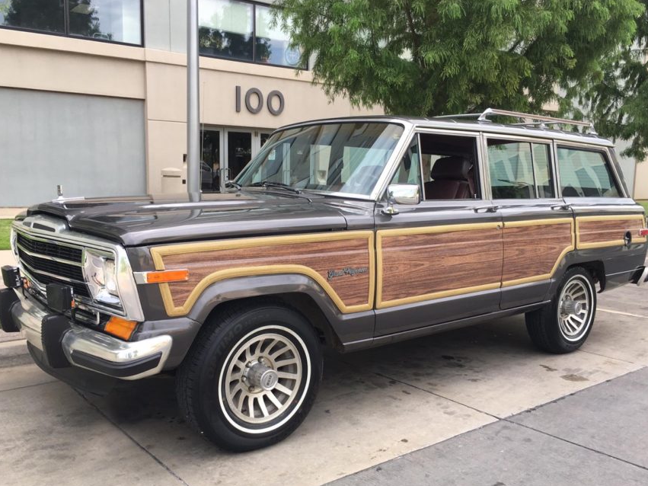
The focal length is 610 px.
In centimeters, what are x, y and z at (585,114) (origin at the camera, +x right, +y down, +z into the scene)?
(610, -300, 1415)

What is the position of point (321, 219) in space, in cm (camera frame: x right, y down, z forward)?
(-1, -15, 388)

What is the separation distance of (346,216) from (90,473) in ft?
7.11

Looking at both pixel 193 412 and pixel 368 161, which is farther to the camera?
pixel 368 161

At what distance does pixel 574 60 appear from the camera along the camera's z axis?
8.31 m

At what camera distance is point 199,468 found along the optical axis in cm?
351

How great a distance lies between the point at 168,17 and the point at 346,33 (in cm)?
873

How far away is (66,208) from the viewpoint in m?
3.90

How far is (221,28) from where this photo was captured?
15.9m

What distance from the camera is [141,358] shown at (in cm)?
318

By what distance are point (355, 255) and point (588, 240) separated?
2.90 metres

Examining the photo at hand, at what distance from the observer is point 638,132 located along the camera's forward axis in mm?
12988

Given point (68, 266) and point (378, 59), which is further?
point (378, 59)

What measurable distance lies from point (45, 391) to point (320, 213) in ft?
8.55

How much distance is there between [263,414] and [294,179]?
1905 millimetres

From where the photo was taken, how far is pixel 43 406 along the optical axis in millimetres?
4380

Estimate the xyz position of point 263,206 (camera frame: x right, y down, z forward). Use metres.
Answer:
(-0.40, -0.24, 4.00)

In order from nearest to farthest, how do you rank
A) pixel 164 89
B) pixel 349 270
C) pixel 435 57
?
pixel 349 270 < pixel 435 57 < pixel 164 89

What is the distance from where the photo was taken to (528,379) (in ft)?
16.7

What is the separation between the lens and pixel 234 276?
3490mm

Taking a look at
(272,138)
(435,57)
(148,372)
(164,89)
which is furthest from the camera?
(164,89)

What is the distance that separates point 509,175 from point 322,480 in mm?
3154

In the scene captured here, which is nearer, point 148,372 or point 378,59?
point 148,372
